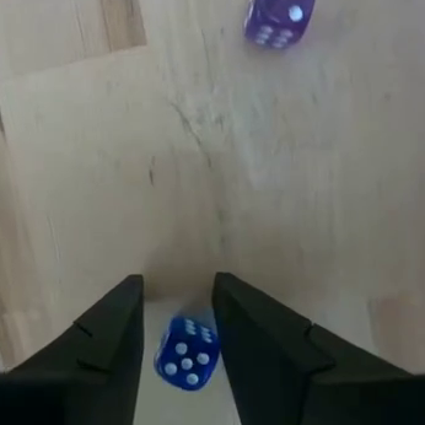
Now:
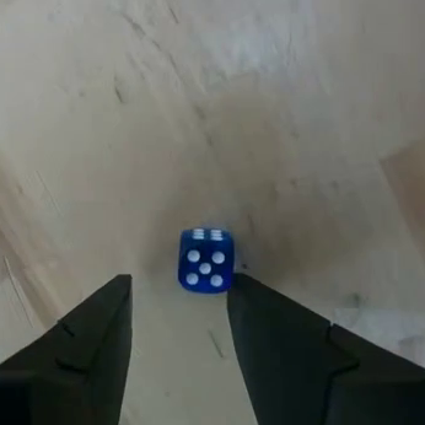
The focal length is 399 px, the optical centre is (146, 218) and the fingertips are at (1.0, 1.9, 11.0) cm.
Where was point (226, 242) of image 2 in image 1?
[214, 345]
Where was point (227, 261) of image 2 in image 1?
[211, 362]
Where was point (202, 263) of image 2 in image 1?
[186, 357]
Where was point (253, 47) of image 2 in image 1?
[283, 172]
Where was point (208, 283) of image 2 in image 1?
[184, 379]
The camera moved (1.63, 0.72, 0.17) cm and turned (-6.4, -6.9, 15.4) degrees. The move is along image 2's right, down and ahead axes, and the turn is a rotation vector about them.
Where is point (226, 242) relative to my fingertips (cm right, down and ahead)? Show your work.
Same point in image 1: (214, 345)
Lens distortion: small
With the camera's turn undone = (214, 345) rotated by (6.4, 6.9, -15.4) degrees = (288, 272)
Shift in x = 288 - 226 = 62 px
Pixels from centre = 288 - 146 = 142 px
Depth = (focal length * move right - pixels from centre * move ahead) / shift = (399 * 1.63 - 142 * 0.17) / 62 = (650.37 - 24.14) / 62 = 626.23 / 62 = 10.1 cm
Right of the camera = (x - centre x) * depth / focal length = (226 - 146) * 10.1 / 399 = 2.0 cm
Down from the camera = (y - centre y) * depth / focal length = (242 - 218) * 10.1 / 399 = 0.6 cm
From the fingertips = (right, down, depth) - fingertips = (2.0, 0.6, 10.1) - (1.0, 1.9, 11.0) = (1.0, -1.3, -0.9) cm
Between the fingers? maybe
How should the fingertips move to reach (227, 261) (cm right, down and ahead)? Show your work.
Same point in image 1: (211, 362)
Lens distortion: small
With the camera's turn undone = (211, 362) rotated by (6.4, 6.9, -15.4) degrees = (289, 289)
Shift in x = 289 - 227 = 62 px
Pixels from centre = 289 - 146 = 143 px
Depth = (focal length * move right - pixels from centre * move ahead) / shift = (399 * 1.63 - 143 * 0.17) / 62 = (650.37 - 24.31) / 62 = 626.06 / 62 = 10.1 cm
Right of the camera = (x - centre x) * depth / focal length = (227 - 146) * 10.1 / 399 = 2.1 cm
Down from the camera = (y - centre y) * depth / focal length = (261 - 218) * 10.1 / 399 = 1.1 cm
From the fingertips = (right, down, depth) - fingertips = (2.1, 1.1, 10.1) - (1.0, 1.9, 11.0) = (1.1, -0.8, -0.9) cm
Between the fingers? maybe
